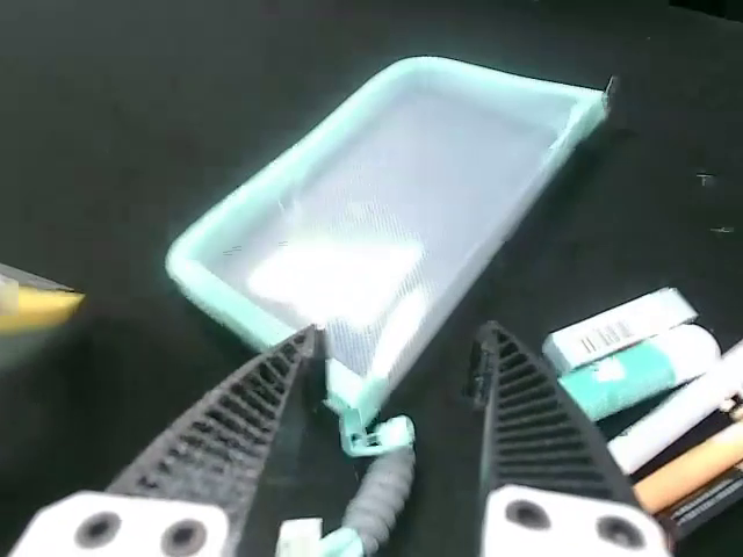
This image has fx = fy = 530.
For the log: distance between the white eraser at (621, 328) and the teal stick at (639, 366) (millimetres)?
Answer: 17 millimetres
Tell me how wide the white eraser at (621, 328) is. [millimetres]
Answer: 18 millimetres
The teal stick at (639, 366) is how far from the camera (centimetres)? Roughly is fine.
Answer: 21 centimetres
